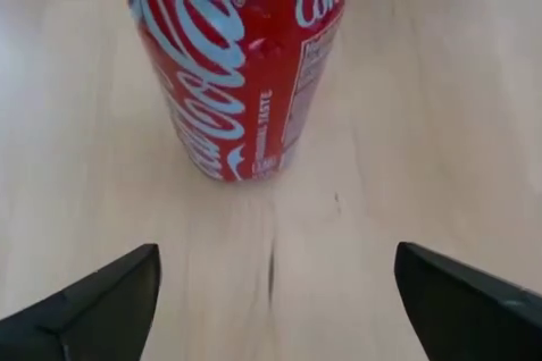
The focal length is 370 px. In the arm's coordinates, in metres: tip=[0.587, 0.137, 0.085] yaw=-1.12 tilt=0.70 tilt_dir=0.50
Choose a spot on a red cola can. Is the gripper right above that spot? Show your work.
Red cola can: pixel (242, 84)
Going straight down, the gripper lands at: (269, 295)
Error right in the picture ≈ -0.010 m
Error up in the picture ≈ 0.051 m
Picture right, in the arm's axes = (cos(yaw), sin(yaw)) = (cos(-1.12), sin(-1.12)) = (0.436, -0.900)
Picture up, in the arm's axes = (-sin(yaw), cos(yaw)) = (0.900, 0.436)
Move = error right · picture right + error up · picture up = -0.010 · (0.436, -0.900) + 0.051 · (0.900, 0.436) = (0.042, 0.031) m
New position = tip + move = (0.587, 0.137) + (0.042, 0.031) = (0.629, 0.168) m
Distance to move = √(0.042² + 0.031²) = 0.052 m
Lined up (within 0.02 m)? 0.052 ≥ 0.02, so no
